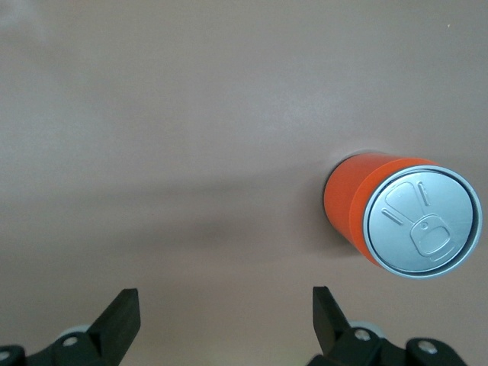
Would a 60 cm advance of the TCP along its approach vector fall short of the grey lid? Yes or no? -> no
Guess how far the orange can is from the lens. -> around 41.3 cm
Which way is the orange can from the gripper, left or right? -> right
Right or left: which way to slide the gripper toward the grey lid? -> right
